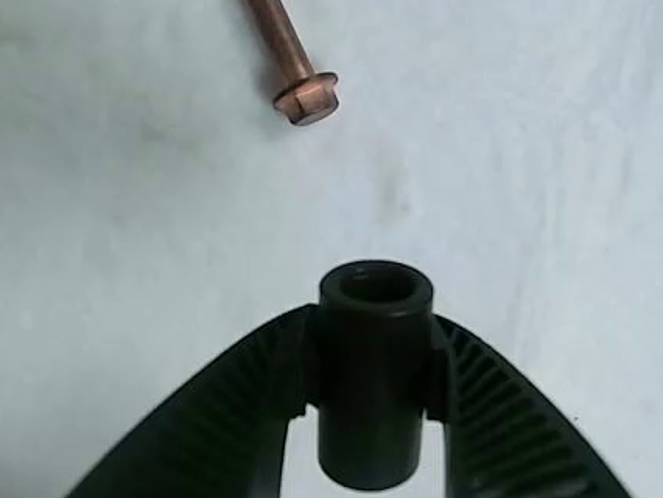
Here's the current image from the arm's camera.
depth gap point (x=366, y=310) vs point (x=148, y=481) = 2.7 cm
point (x=329, y=176) depth = 21.2 cm
the black sleeve at (x=374, y=396) depth value = 12.3 cm
viewer distance to point (x=101, y=487) = 9.0 cm
viewer distance to point (x=147, y=140) = 20.8 cm
